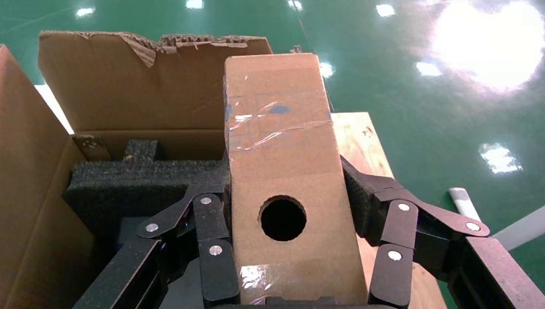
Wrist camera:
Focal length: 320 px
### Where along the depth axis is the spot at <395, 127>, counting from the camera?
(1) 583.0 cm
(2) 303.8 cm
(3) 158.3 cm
3

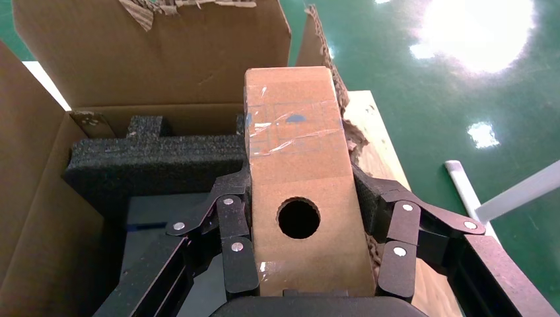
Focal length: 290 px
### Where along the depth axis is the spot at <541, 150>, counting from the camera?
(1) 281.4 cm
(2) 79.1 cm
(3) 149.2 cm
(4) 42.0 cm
3

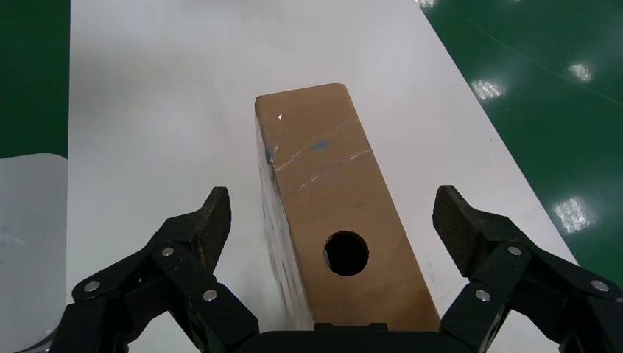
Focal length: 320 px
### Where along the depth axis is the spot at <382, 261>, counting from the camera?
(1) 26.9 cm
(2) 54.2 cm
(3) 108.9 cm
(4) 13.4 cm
4

